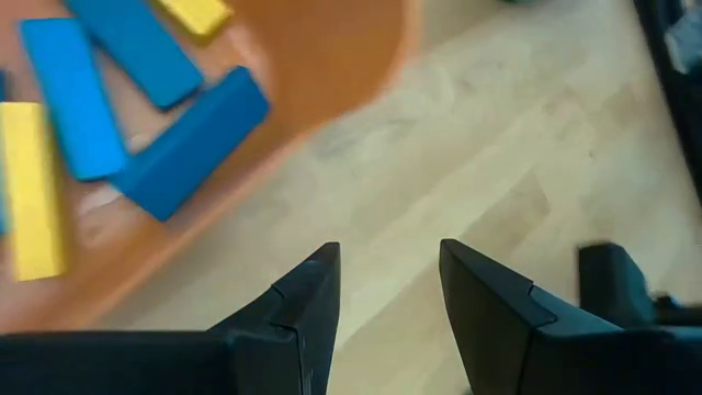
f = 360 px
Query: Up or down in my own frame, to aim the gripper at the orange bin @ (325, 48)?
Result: Shift up.
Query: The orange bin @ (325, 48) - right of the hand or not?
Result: No.
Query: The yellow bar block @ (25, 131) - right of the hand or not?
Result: No.
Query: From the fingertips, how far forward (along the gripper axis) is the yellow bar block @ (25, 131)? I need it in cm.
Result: Close to 5 centimetres.
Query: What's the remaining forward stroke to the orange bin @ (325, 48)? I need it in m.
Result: Something like 0.08 metres.
